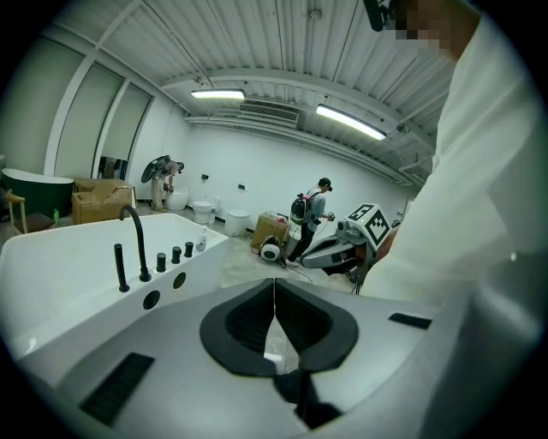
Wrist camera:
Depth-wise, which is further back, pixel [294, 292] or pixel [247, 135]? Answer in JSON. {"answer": "pixel [247, 135]"}
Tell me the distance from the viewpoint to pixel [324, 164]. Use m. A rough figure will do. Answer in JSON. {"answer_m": 2.9}
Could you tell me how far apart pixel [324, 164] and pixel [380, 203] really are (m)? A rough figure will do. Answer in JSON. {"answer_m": 1.8}
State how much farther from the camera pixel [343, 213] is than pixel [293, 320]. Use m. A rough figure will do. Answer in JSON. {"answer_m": 2.9}
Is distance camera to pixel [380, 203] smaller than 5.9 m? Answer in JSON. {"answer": true}
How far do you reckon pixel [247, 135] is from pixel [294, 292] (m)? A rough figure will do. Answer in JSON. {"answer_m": 3.6}
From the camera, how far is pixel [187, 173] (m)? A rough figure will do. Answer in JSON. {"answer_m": 3.2}
